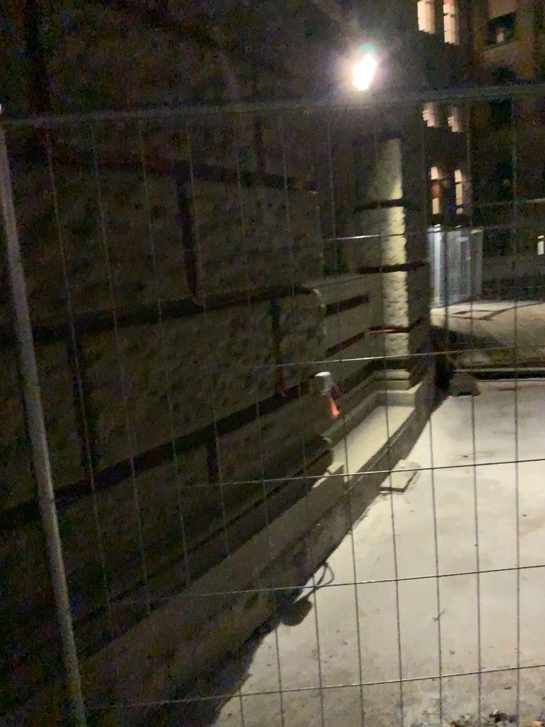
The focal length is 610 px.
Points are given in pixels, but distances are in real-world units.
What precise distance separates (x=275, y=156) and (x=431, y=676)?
7.60 ft

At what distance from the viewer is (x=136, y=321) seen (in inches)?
84.5

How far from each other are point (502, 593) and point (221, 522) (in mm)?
1562

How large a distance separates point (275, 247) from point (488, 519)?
190 centimetres

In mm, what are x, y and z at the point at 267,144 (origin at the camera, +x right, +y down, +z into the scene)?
(-21, -982, 2824)

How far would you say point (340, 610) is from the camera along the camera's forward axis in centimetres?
264

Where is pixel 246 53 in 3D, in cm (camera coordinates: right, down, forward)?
(-11, -131, 263)

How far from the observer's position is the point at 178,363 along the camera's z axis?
7.43 feet

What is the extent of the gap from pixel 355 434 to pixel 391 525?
178 cm

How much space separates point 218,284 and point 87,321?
647 mm

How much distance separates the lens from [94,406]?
191 cm

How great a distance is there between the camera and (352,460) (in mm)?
3791

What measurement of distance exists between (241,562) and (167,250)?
139 centimetres

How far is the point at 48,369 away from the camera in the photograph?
1782 mm

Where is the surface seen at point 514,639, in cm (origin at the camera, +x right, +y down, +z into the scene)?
(97, 114, 243)

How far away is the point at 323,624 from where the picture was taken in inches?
99.7

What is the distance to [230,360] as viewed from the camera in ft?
8.30

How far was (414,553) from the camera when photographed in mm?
3166

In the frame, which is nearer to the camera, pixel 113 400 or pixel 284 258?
pixel 113 400
